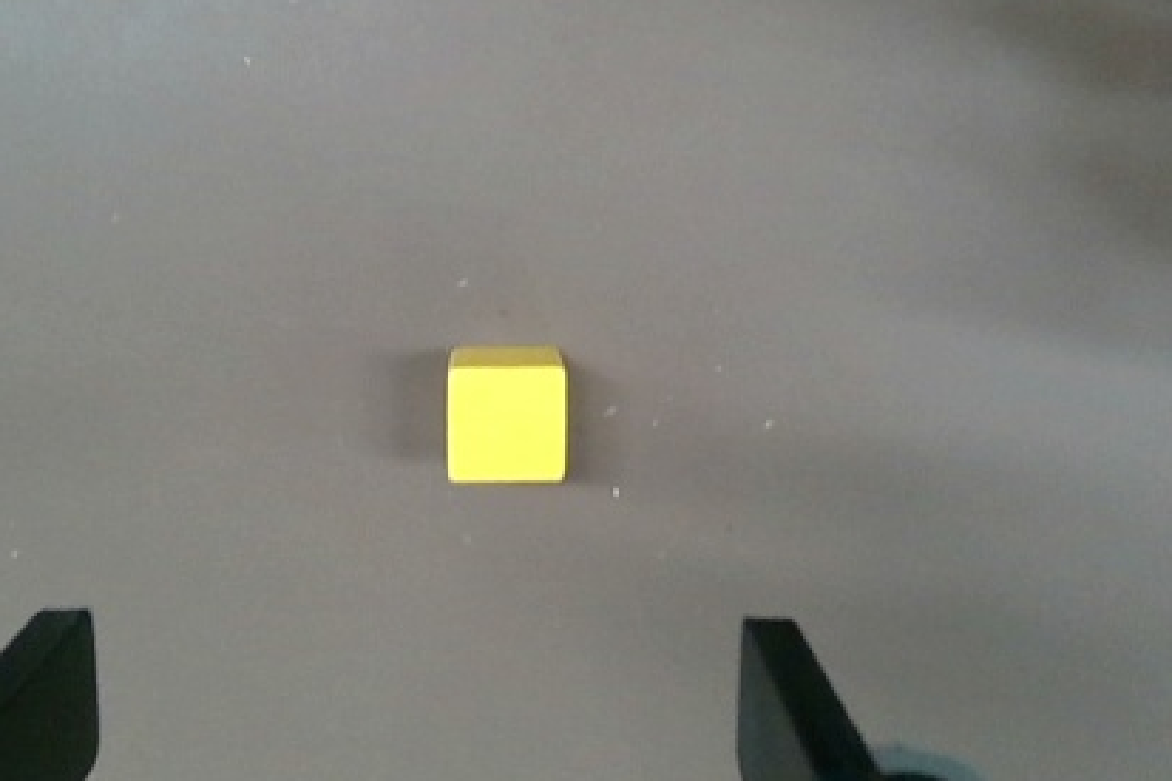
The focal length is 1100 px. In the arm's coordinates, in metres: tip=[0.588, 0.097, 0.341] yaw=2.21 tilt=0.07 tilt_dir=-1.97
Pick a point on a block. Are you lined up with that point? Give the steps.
Block: pixel (509, 390)
Going straight down, the gripper lands at: (499, 336)
Gap right in the image ≈ 0.005 m
Gap up in the image ≈ -0.016 m
Image right, in the arm's axes = (cos(yaw), sin(yaw)) = (cos(2.21), sin(2.21)) = (-0.597, 0.803)
Image up, in the arm's axes = (-sin(yaw), cos(yaw)) = (-0.803, -0.597)
Move = gap right * image right + gap up * image up = 0.005 * (-0.597, 0.803) + (-0.016) * (-0.803, -0.597) = (0.010, 0.014) m
Goal = tip + move = (0.588, 0.097) + (0.010, 0.014) = (0.598, 0.111) m
Length of the move = sqrt(0.010^2 + 0.014^2) = 0.017 m
Lined up (within 0.02 m)? 0.017 < 0.02, so yes
